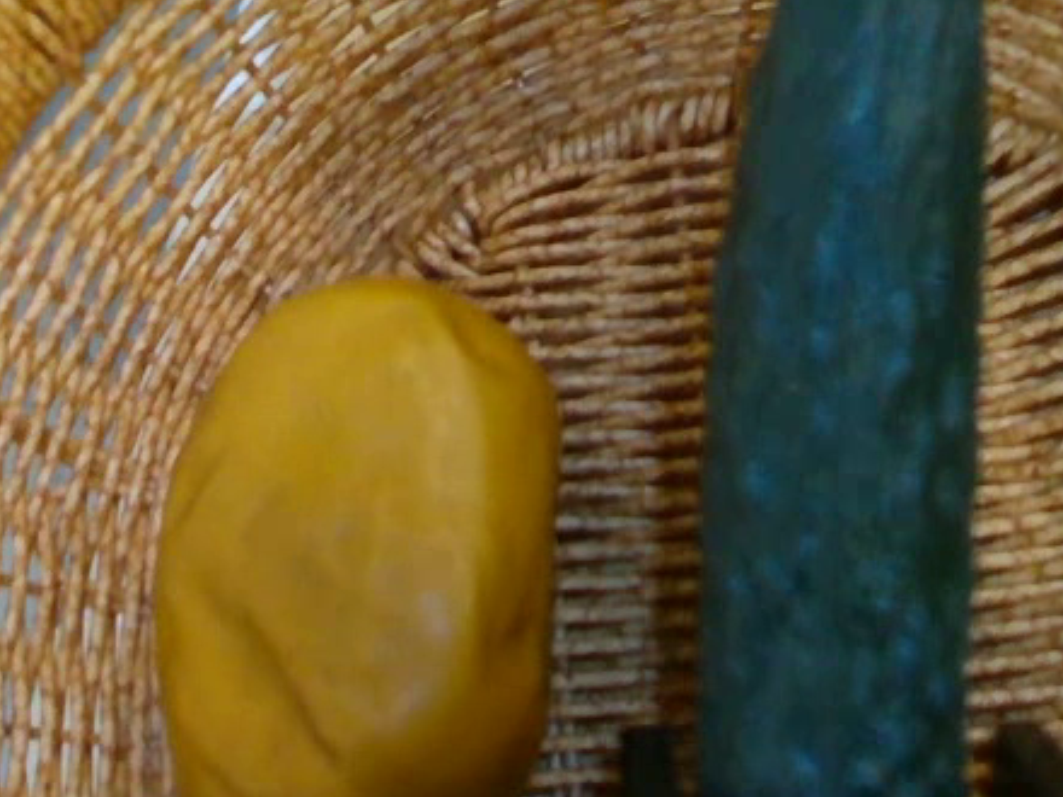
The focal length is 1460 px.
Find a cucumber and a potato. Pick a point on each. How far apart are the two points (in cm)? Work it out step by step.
Cucumber: at (846, 455), depth ≈ 16.4 cm
Potato: at (353, 585), depth ≈ 18.4 cm
Difference across the image ≈ 6.0 cm
Depth difference = 18.4 - 16.4 = 2.0 cm
Total distance = √(difference across the image² + depth difference²) = √(6.0² + 2.0²) = 6.3 cm
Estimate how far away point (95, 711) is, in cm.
23.6
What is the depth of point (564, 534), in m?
0.238
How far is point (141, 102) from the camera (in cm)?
23.2
